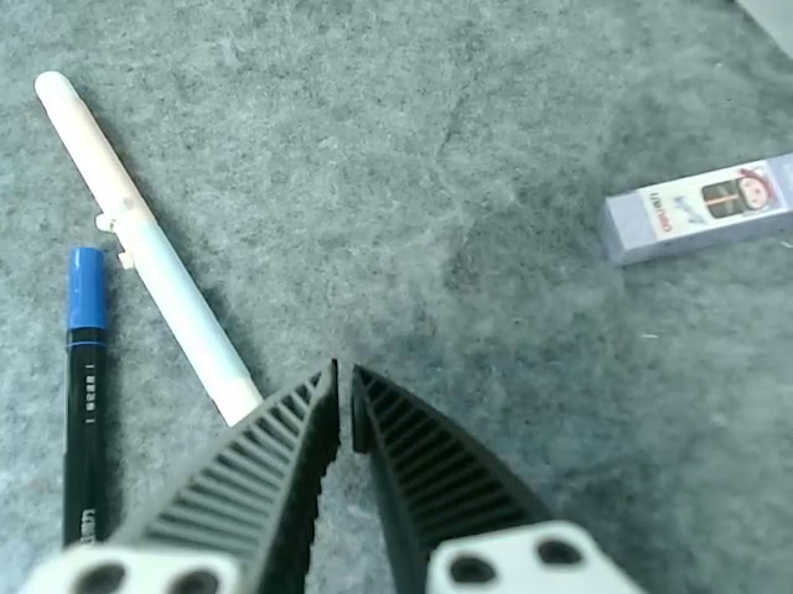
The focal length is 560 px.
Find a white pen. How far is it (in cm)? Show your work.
Position in the image: (149, 248)
Opposite edges: (120, 259), (164, 232)
Size in the image = sqrt((164 - 120)^2 + (259 - 232)^2) = 52 px
Real size ≈ 1.7 cm
Distance = focal length * real size / size in the image = 560 * 1.7 / 52 = 18.3 cm
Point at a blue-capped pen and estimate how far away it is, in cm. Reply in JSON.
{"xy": [84, 371], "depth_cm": 16.8}
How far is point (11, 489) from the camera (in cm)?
17.0
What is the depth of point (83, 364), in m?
0.168
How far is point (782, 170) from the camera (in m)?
0.152
